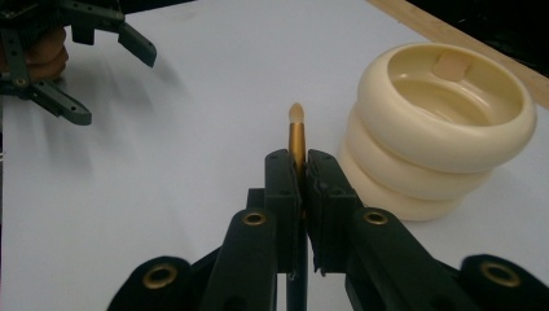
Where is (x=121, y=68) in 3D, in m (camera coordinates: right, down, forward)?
(-0.183, -0.105, 0.336)

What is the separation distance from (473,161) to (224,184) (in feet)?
0.571

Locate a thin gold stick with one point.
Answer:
(295,136)

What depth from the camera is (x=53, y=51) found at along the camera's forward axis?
0.838ft

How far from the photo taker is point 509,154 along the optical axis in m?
0.155

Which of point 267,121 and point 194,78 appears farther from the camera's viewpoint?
point 194,78

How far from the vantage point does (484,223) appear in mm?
221

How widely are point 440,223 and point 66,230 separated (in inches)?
11.41

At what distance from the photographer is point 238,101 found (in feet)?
0.987

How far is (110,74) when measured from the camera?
32.7 centimetres

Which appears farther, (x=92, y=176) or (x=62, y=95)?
(x=92, y=176)

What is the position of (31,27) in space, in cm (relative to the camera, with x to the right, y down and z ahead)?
(-19.9, -10.5, 23.0)

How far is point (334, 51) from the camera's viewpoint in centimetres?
36.1

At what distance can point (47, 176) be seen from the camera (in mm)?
241

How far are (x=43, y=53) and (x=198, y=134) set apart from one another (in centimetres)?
15.3

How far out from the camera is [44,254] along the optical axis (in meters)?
0.202

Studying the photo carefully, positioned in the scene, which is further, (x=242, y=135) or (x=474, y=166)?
(x=242, y=135)

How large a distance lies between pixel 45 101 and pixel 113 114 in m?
0.072
